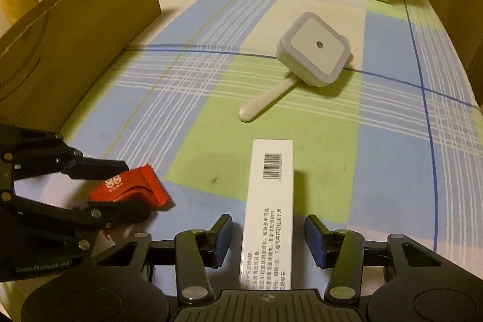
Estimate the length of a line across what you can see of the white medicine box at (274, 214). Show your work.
Physical span: about 2.4 cm
Edge pixels: (245, 213), (293, 215)
Span in the image = sqrt((293 - 245)^2 + (215 - 213)^2) = 48 px
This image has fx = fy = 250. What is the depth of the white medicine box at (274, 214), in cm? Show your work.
Distance from the camera = focal length * physical span / span in the image = 250 * 2.4 / 48 = 12.5 cm
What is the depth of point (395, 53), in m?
0.272
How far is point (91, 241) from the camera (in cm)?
11.1
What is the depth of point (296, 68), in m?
0.223
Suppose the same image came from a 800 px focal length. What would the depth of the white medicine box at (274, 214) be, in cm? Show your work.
Distance from the camera = focal length * physical span / span in the image = 800 * 2.4 / 48 = 40.0 cm
